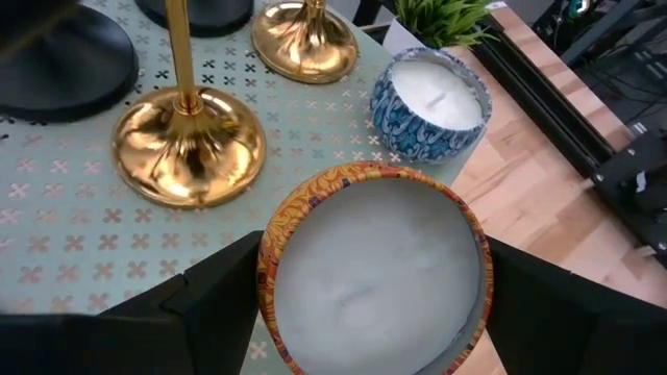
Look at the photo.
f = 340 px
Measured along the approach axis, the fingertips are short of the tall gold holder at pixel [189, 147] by 52 mm.
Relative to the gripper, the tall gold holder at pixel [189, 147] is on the left.
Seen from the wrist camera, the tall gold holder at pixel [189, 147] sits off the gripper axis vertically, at 22 mm up.
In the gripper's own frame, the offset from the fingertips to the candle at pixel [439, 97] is 46 mm to the right, 41 mm up and 95 mm forward.
